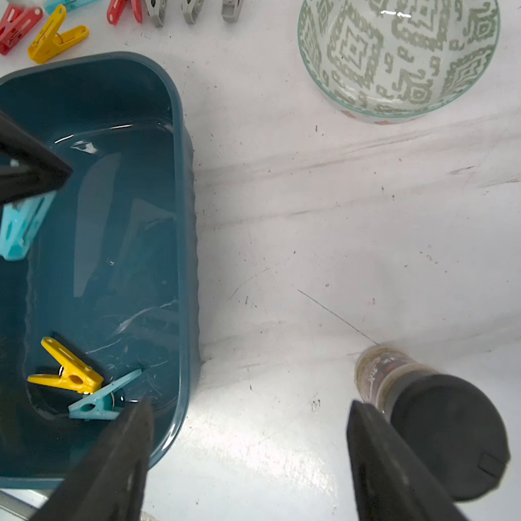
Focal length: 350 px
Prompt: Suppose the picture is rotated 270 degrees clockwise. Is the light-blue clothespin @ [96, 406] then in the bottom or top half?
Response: bottom

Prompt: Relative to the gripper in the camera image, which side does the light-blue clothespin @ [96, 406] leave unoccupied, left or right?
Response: right

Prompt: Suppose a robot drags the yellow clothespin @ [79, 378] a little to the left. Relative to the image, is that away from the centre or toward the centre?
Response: away from the centre

